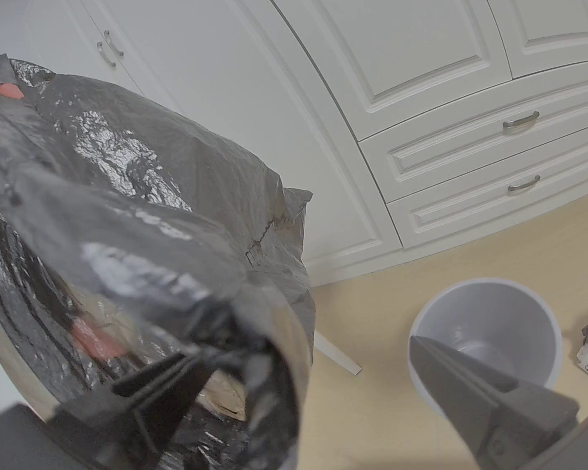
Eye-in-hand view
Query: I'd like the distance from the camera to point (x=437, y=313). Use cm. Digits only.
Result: 31.4
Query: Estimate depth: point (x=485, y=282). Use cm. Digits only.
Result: 26.9
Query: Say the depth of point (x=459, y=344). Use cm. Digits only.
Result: 36.9
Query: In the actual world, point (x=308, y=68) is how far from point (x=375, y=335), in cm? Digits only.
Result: 69.1
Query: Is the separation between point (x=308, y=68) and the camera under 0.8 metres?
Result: yes
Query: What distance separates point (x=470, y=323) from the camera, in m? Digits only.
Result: 0.331
